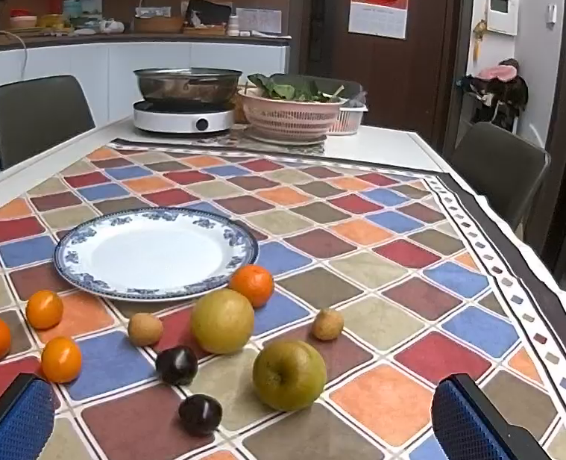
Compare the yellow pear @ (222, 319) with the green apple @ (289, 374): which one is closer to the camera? the green apple
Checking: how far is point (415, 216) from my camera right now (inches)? 26.7in
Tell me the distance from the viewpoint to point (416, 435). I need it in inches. 11.1in
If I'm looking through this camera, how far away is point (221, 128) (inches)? 41.2in
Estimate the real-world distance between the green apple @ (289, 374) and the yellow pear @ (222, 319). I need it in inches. 2.8in
